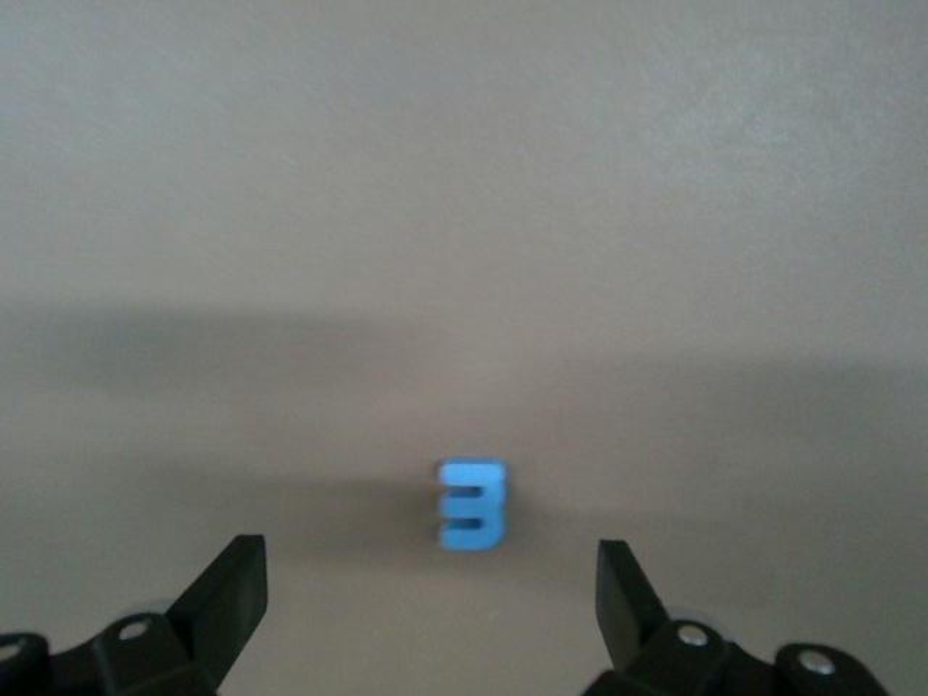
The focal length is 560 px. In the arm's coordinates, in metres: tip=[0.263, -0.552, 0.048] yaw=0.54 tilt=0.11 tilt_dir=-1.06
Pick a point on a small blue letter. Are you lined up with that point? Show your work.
Small blue letter: at (471, 506)
Going straight down, the gripper lands at: (441, 491)
Error right in the image ≈ 0.011 m
Error up in the image ≈ -0.007 m
Image right, in the arm's axes = (cos(yaw), sin(yaw)) = (cos(0.54), sin(0.54)) = (0.858, 0.514)
Image up, in the arm's axes = (-sin(yaw), cos(yaw)) = (-0.514, 0.858)
Move = error right × image right + error up × image up = 0.011 × (0.858, 0.514) + (-0.007) × (-0.514, 0.858) = (0.013, 0.000) m
Target = tip + move = (0.263, -0.552) + (0.013, 0.000) = (0.276, -0.552) m
Distance to move = √(0.013² + 0.000²) = 0.013 m
Lined up (within 0.02 m)? 0.013 < 0.02, so yes
